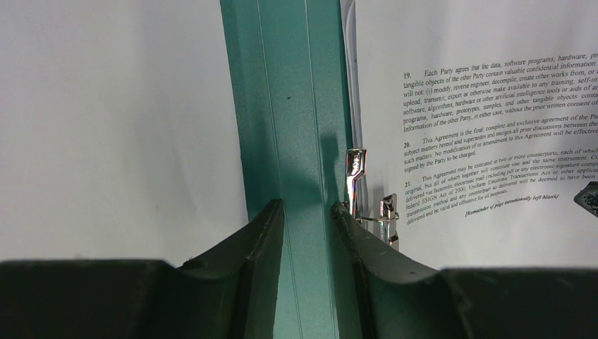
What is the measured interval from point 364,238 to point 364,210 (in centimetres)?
7.1

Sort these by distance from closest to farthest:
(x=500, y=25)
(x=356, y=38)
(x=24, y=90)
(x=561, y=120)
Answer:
(x=24, y=90) → (x=356, y=38) → (x=500, y=25) → (x=561, y=120)

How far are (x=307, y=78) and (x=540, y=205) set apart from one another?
19.0cm

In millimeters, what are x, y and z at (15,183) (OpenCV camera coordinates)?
(-113, 5, 117)

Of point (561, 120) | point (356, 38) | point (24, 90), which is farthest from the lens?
point (561, 120)

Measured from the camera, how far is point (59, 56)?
0.110 meters

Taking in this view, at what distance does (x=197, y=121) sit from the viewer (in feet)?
0.428

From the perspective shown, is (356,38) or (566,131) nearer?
(356,38)

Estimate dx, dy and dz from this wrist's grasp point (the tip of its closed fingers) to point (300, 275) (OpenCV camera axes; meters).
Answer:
(-0.002, 0.039, 0.018)

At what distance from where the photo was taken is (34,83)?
110 millimetres

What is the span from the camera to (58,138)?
11.7 cm

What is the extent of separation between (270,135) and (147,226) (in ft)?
0.226

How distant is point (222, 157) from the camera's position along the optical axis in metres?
0.138

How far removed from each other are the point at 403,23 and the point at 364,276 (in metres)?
0.127

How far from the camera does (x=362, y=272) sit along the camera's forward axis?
69 millimetres

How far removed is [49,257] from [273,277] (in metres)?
0.099

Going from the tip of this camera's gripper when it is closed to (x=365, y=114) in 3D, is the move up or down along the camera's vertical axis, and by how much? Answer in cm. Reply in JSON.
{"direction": "up", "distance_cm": 4.7}

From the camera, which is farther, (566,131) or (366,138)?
(566,131)

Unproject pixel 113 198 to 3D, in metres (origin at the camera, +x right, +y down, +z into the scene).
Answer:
(-0.082, 0.012, 0.129)

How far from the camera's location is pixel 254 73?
0.432 ft

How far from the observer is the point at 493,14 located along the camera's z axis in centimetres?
15.8

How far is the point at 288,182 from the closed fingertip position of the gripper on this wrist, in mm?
15

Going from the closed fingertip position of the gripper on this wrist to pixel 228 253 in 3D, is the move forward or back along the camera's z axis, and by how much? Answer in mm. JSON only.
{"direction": "back", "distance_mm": 66}

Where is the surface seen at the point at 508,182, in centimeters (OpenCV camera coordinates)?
(13.3, 0.8, 19.6)

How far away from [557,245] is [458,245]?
0.096m

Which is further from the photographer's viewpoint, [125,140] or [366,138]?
[366,138]

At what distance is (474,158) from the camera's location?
182 millimetres
